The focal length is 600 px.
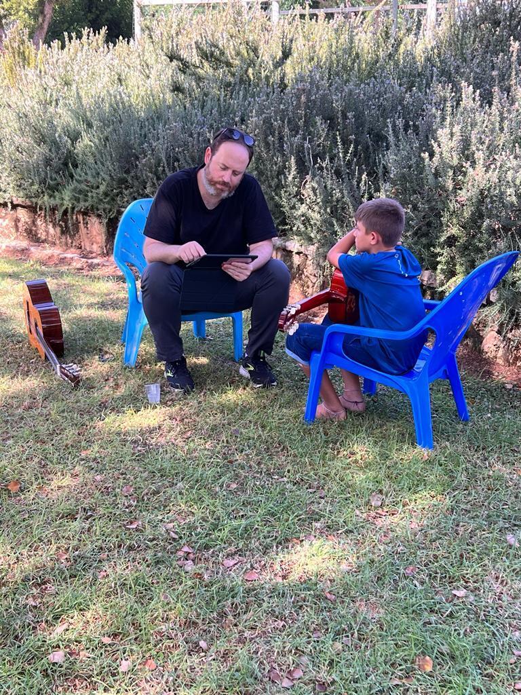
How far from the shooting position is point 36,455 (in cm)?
296

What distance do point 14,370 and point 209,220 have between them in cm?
162

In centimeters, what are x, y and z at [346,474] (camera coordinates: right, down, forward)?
(40, 59, 280)

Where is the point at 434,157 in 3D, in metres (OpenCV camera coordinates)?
(1.23, -1.34, 4.23)

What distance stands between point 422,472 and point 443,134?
8.32 ft

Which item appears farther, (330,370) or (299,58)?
(299,58)

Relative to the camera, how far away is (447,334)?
2809mm

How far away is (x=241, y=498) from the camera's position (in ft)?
8.69

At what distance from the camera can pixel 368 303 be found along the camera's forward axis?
9.82ft

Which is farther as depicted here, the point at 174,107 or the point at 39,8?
the point at 39,8

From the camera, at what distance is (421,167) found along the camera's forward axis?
14.4 feet

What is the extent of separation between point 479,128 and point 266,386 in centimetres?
243

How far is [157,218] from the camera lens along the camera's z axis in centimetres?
348

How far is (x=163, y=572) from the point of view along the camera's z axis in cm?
223

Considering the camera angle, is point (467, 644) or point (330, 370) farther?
point (330, 370)

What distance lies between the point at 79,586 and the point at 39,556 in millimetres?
243

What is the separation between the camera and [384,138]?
17.9ft

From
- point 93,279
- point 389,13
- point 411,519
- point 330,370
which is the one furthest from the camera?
point 389,13

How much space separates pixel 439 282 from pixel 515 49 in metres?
2.93

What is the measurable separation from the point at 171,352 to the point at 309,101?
3.32 metres

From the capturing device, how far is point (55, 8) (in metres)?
25.0

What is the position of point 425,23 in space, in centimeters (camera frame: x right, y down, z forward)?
(235, -464, 857)

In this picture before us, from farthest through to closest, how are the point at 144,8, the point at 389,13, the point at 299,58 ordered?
the point at 144,8 → the point at 389,13 → the point at 299,58
